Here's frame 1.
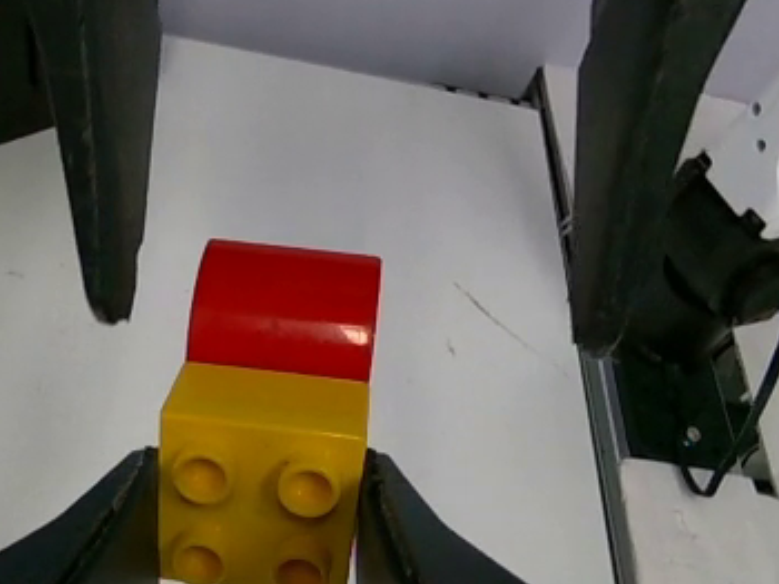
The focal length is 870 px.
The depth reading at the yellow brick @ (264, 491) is 13.4cm.
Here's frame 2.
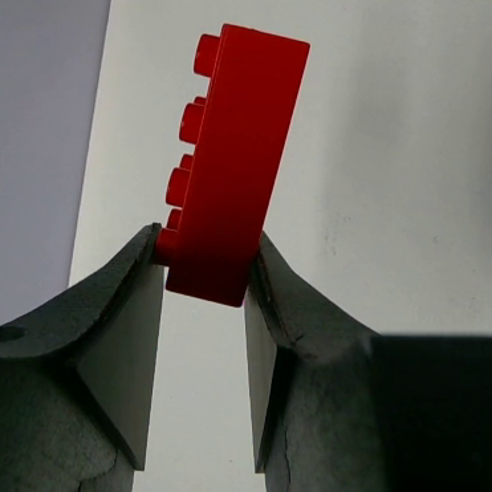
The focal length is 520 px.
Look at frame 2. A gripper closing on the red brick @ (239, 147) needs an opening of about 1.9cm.
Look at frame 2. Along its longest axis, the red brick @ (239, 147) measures 6.3cm.
